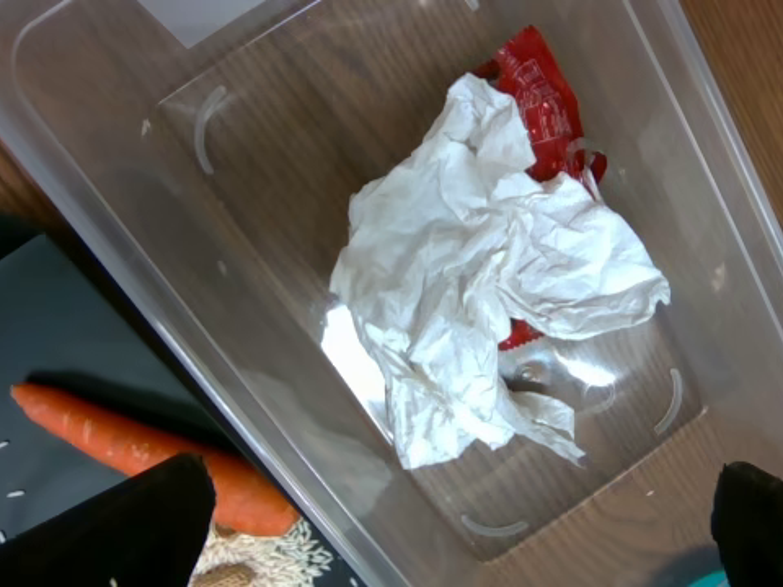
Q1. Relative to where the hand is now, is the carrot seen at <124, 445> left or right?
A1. left

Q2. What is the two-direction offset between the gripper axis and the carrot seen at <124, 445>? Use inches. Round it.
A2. 6 inches to the left, then 3 inches down

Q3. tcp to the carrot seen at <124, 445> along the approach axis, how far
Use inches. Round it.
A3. roughly 4 inches

